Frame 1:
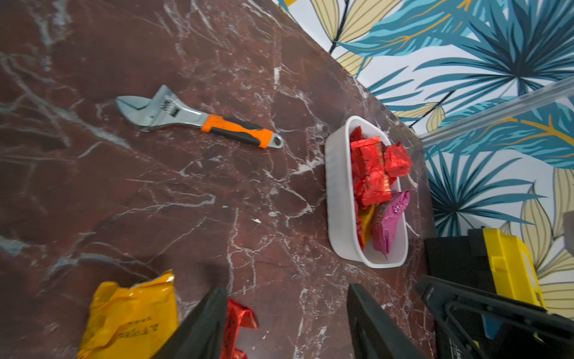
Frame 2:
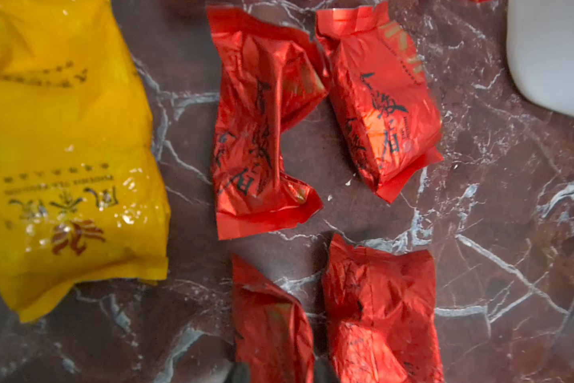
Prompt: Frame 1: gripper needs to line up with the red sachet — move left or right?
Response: right

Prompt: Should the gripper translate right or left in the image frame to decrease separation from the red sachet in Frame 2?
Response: right

